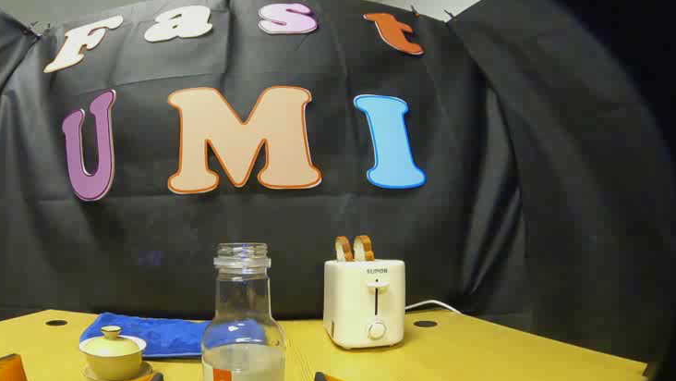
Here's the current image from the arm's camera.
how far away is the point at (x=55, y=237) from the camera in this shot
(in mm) 508 mm
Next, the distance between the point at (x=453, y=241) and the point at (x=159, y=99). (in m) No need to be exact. 0.90 m
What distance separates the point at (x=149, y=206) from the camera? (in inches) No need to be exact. 24 in
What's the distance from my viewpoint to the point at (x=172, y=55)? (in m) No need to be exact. 0.73 m
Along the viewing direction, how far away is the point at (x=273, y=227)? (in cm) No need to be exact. 68 cm
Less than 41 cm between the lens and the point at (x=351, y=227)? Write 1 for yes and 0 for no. 0
